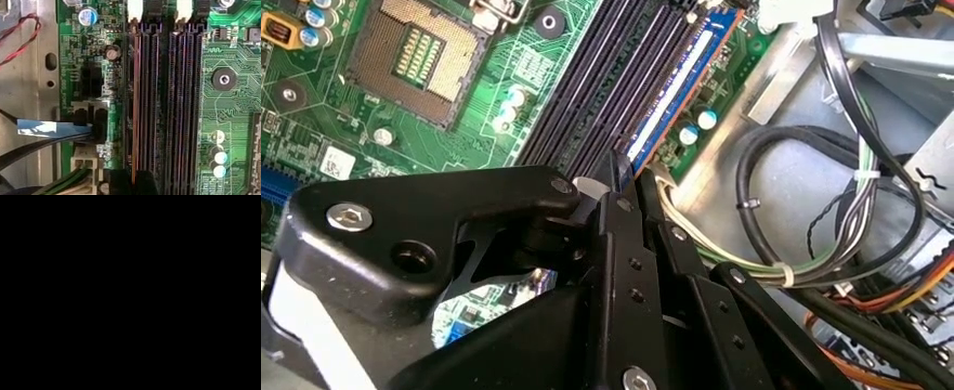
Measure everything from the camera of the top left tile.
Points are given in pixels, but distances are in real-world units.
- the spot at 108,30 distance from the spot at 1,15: 50 mm
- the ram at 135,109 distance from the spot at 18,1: 75 mm
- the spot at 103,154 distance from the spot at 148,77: 45 mm
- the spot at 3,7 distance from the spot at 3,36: 20 mm
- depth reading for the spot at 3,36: 184 mm
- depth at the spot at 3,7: 168 mm
